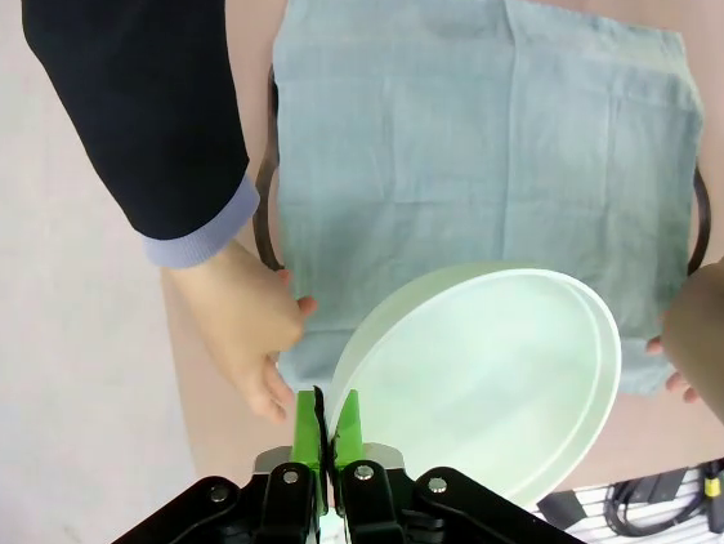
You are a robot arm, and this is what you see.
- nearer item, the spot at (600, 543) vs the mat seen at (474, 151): The mat seen at (474, 151).
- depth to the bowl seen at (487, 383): 0.17 meters.
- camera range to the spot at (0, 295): 1.30 meters.
